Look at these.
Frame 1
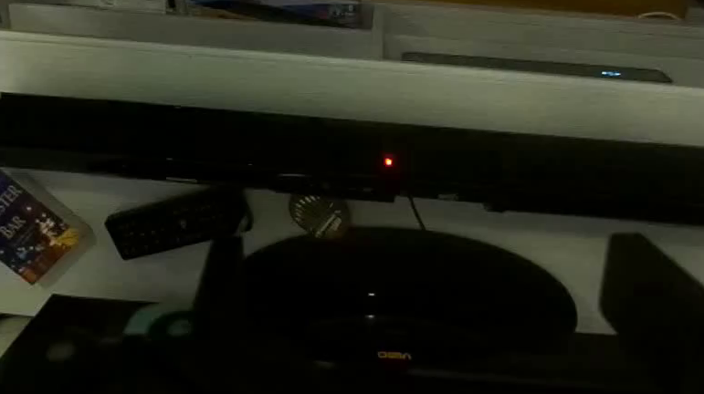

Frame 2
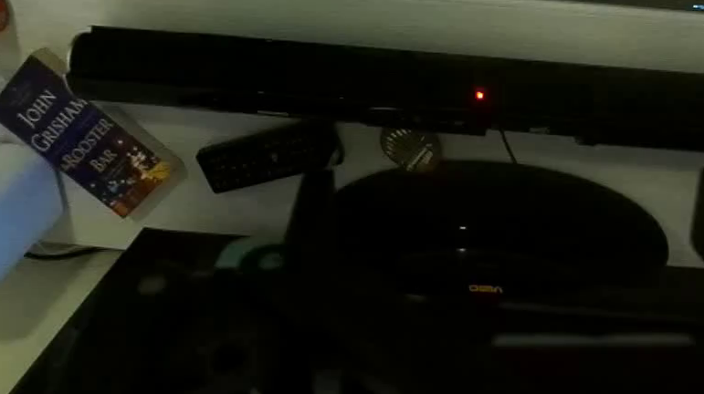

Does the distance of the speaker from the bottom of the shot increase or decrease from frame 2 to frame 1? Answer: Decrease
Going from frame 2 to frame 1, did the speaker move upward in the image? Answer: No
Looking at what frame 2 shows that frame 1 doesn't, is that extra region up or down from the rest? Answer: Down
